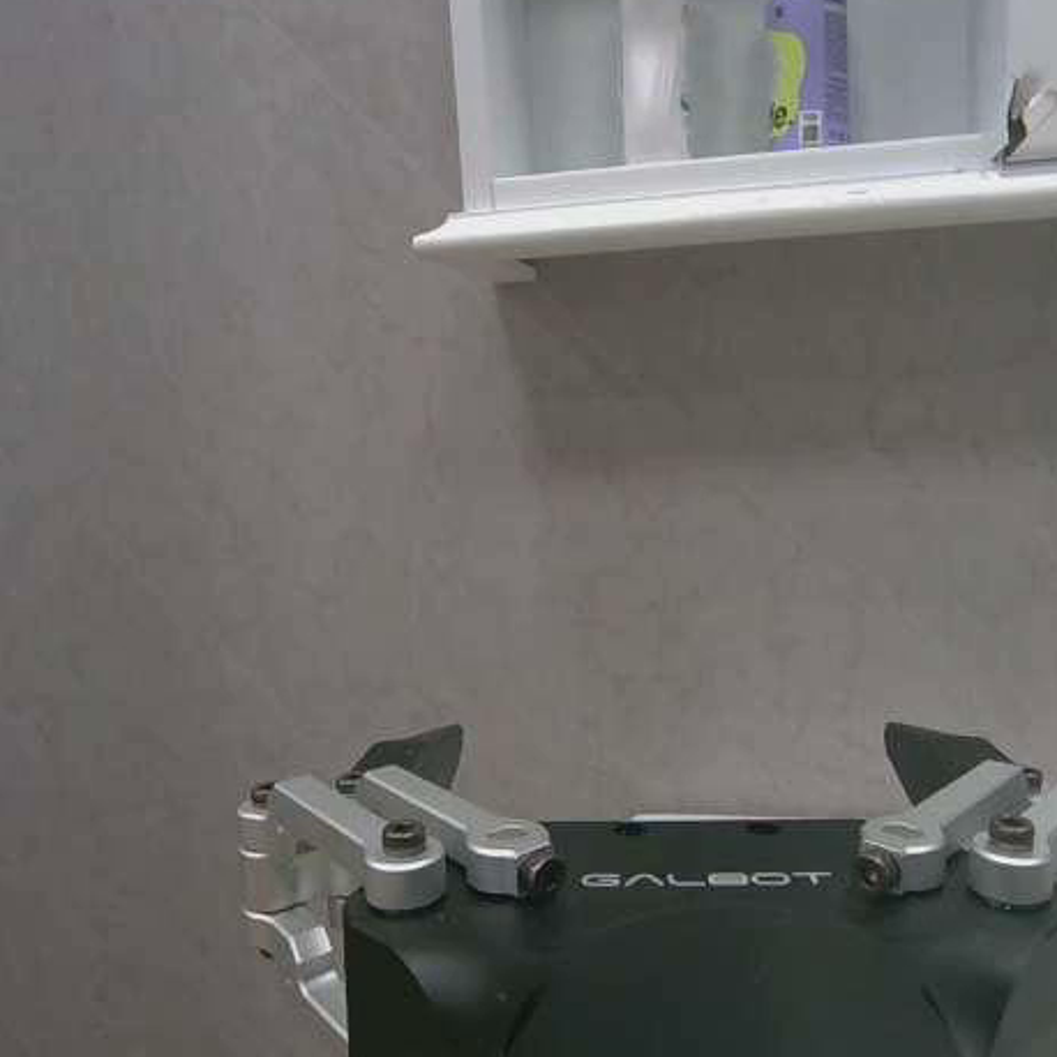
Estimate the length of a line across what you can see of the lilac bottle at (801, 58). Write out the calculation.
True size ~ 3.9 cm
Edges: (775, 60), (847, 57)
Size in the image = sqrt((847 - 775)**2 + (60 - 57)**2) = 72 px
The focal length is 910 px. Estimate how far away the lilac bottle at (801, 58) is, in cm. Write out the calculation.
Depth = focal length * true size / size in the image = 910 * 3.9 / 72 = 49.3 cm
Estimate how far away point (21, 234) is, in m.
0.635
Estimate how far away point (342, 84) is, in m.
0.579
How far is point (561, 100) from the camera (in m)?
0.551
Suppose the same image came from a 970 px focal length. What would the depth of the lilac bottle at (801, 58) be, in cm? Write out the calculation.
Depth = focal length * true size / size in the image = 970 * 3.9 / 72 = 52.5 cm
